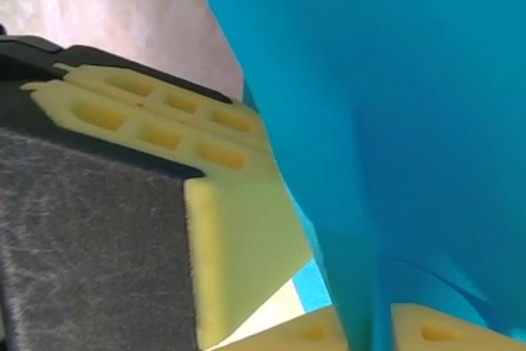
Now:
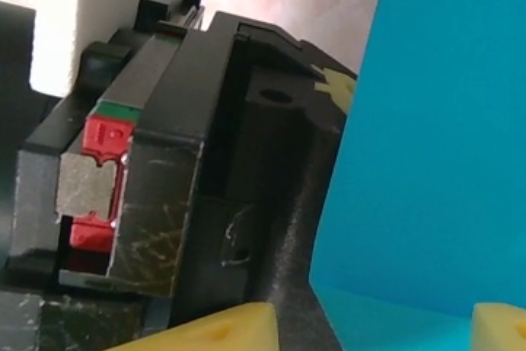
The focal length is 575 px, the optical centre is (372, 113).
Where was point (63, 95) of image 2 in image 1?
out of view
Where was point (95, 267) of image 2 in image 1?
moved
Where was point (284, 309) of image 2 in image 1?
moved
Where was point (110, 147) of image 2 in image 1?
out of view
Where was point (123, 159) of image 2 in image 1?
out of view
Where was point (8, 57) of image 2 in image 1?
out of view
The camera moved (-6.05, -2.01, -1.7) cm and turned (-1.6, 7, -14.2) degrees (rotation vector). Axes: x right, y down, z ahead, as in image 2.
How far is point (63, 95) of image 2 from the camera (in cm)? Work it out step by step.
In image 1: out of view, so can't triangulate
Depth by eye ≈ 8.9 cm
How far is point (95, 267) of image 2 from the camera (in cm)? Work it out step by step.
In image 1: it moved, so can't triangulate
Depth by eye ≈ 7.6 cm
